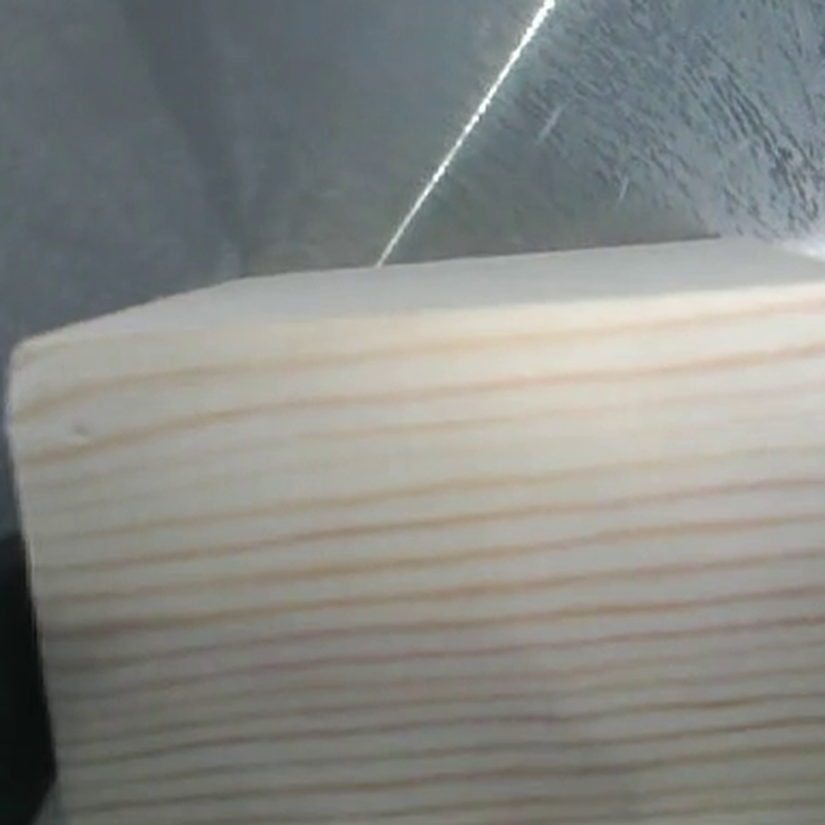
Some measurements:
> Moving the cube at <473, 619> horizontally to reach the shiny plate at <129, 102>: right or left?
left
> Would the gripper's fingertips be short of the shiny plate at <129, 102> after a 0.033 m push forward?
yes
> To drag the cube at <473, 619> across to the shiny plate at <129, 102>, does it go up or down in the image?
up
> Relative to the cube at <473, 619>, is the shiny plate at <129, 102> farther from or closer to the camera?
farther
